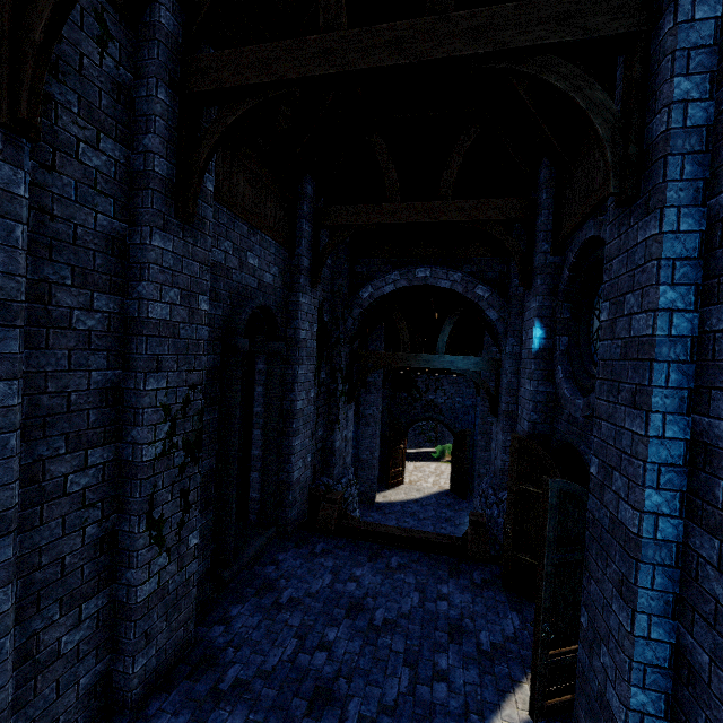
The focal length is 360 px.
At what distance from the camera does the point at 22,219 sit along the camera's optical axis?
101 inches

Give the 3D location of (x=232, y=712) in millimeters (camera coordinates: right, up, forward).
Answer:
(-1382, -3747, 3861)

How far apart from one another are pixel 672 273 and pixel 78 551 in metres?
5.55

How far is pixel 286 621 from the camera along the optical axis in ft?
17.0

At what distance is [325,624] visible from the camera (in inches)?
204

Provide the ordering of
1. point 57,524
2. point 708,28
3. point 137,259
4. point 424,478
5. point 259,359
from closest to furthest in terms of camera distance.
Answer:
point 708,28
point 57,524
point 137,259
point 259,359
point 424,478

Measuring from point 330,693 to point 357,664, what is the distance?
0.50 meters

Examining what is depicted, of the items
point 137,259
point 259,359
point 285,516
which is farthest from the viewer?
point 285,516

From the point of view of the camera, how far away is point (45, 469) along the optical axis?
3.10 metres

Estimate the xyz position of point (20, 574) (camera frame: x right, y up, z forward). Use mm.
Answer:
(-2786, -1742, 2957)

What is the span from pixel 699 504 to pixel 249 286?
5901mm

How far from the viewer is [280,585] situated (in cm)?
597

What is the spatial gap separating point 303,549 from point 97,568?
4108 millimetres

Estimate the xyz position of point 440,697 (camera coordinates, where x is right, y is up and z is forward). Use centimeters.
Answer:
(90, -386, 415)

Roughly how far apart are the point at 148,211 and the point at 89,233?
1.91 ft

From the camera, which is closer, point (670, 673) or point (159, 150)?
point (670, 673)

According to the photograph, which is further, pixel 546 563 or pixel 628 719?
pixel 546 563

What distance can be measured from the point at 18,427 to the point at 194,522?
2510mm

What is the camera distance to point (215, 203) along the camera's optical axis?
16.6 feet

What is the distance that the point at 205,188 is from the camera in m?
4.41

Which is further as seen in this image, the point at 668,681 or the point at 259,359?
the point at 259,359

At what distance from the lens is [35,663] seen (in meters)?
3.11

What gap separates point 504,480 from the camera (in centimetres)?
925
